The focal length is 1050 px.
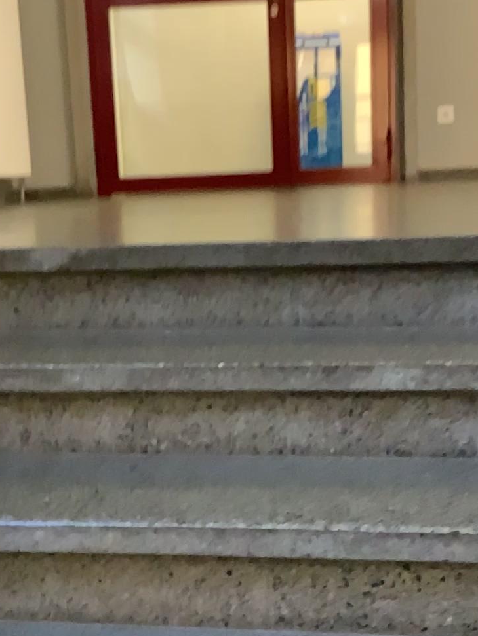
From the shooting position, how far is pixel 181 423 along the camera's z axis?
179 cm

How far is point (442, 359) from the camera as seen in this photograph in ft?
5.45

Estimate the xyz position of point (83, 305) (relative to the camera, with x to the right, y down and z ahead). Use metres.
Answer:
(-0.30, -0.02, 2.01)

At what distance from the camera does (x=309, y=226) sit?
260 cm

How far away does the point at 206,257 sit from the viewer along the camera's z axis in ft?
6.97

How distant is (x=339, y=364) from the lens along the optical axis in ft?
5.56

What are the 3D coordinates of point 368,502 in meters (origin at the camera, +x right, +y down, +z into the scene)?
(0.19, 0.27, 1.53)

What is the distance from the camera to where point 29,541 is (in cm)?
151

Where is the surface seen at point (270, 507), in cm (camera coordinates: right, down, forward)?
(5, 28, 153)

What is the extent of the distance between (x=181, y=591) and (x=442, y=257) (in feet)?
2.78

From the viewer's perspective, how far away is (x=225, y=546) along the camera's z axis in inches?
56.9

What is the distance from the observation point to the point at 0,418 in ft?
6.13

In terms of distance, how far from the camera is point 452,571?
4.69 feet
